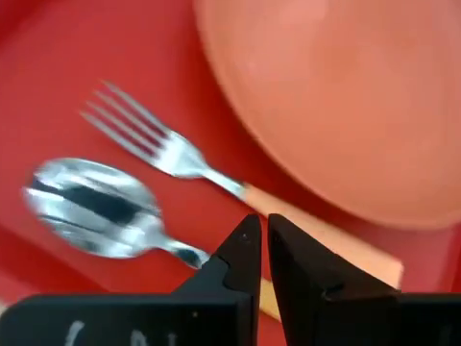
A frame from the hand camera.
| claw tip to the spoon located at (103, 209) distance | 95 millimeters |
